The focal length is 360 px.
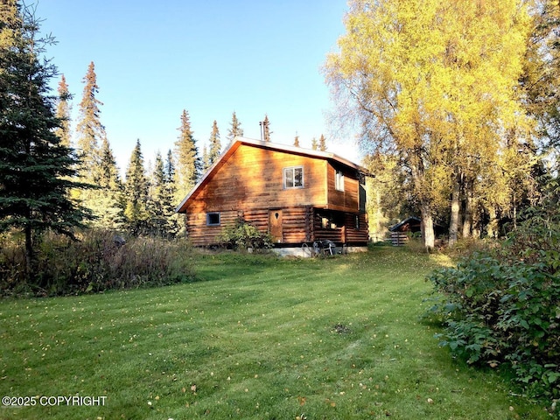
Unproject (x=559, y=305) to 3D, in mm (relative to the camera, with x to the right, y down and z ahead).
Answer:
(2873, 985, 3654)

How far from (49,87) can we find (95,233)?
460 centimetres

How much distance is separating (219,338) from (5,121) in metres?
8.56

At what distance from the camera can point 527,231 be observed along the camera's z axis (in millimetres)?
4695

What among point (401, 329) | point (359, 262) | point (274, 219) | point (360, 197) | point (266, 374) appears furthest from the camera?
point (360, 197)

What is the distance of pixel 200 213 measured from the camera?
25.1 m

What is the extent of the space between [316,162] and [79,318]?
1634 cm

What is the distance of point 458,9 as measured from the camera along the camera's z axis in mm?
18875

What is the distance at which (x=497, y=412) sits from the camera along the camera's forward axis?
3371 mm

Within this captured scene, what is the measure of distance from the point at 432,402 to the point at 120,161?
54214 mm

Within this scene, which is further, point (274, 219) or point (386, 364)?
point (274, 219)

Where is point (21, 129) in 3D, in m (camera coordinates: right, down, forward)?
(-7.04, -2.18, 9.68)

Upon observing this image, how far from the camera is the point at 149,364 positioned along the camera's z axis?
4.59 meters

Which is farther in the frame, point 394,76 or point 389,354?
point 394,76

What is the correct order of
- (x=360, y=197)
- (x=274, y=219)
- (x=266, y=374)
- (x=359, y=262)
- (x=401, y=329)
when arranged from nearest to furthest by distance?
(x=266, y=374)
(x=401, y=329)
(x=359, y=262)
(x=274, y=219)
(x=360, y=197)

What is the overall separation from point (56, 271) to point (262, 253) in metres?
12.8

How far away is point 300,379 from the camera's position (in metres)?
4.15

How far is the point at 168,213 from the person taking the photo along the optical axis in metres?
41.2

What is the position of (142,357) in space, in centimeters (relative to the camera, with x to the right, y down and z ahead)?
(-187, 200, 482)

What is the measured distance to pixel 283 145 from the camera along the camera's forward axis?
2147 centimetres

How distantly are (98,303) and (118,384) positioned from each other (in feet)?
15.1

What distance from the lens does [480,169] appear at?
1903cm

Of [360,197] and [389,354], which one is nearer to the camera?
[389,354]
